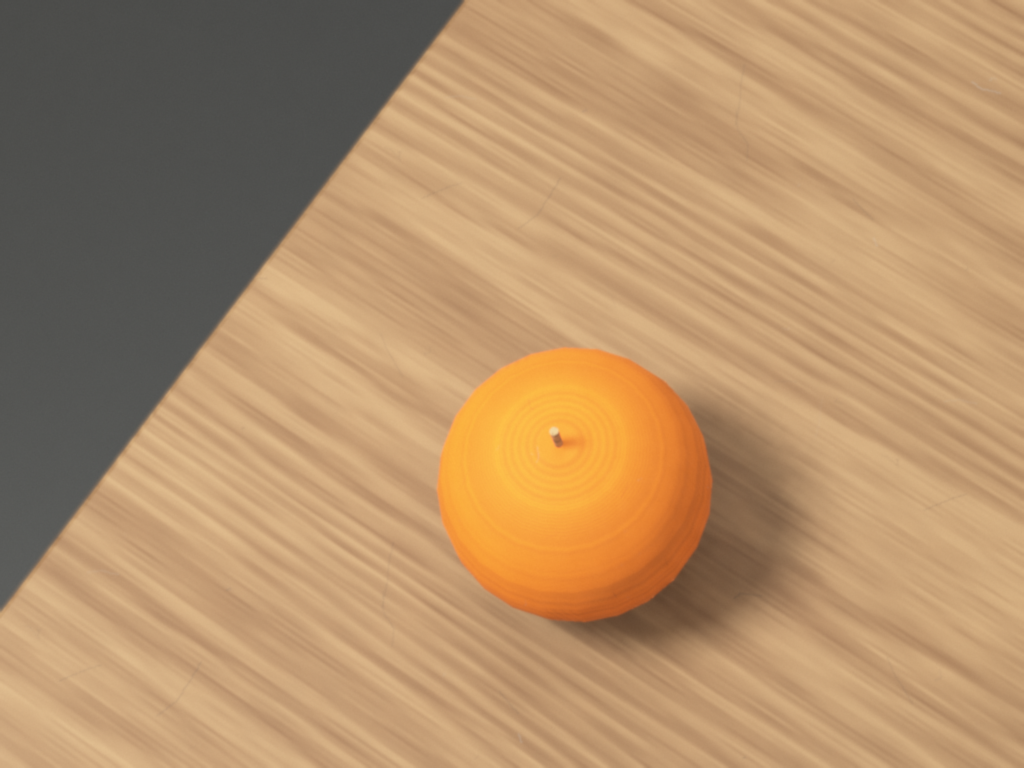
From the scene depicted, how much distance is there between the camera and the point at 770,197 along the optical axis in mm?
1101

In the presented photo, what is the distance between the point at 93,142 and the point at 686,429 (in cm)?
101.2

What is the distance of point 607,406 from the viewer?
101.2 cm

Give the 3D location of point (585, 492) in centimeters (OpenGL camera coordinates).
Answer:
(2.0, -3.0, -100.4)

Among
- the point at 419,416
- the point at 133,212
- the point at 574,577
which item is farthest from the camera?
the point at 133,212

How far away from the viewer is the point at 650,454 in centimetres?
101.0

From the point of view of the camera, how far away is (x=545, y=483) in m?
1.00

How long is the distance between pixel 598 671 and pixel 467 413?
0.09 metres

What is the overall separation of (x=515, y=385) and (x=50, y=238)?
984 millimetres

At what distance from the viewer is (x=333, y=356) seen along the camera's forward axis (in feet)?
3.62

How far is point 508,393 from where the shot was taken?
1021 mm

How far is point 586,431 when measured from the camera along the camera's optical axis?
39.69 inches

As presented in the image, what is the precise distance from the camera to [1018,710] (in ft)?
3.40

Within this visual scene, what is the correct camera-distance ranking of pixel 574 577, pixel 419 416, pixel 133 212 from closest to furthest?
1. pixel 574 577
2. pixel 419 416
3. pixel 133 212

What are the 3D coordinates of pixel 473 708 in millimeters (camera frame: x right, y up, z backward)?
(-11, -94, -1059)

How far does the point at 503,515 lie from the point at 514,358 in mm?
96

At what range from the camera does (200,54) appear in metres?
2.00

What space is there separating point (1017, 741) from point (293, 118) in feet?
3.30

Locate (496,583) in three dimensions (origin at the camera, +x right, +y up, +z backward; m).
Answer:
(-0.004, -0.056, -1.025)

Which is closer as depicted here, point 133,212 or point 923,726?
point 923,726

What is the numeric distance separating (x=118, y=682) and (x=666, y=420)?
0.19 meters

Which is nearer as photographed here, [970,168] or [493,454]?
[493,454]
